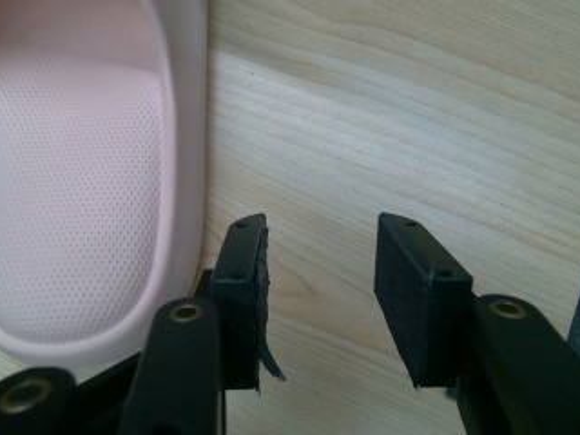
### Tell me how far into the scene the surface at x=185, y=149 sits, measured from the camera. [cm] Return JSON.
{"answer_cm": 15.2}

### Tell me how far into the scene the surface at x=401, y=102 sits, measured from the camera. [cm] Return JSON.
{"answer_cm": 18.1}

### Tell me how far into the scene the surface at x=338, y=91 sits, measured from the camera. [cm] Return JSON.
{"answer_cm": 18.3}

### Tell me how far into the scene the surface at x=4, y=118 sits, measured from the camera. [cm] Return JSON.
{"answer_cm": 14.9}

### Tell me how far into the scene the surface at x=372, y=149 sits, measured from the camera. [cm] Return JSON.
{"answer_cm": 17.7}

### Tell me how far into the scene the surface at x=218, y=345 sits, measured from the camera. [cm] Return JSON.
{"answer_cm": 6.2}

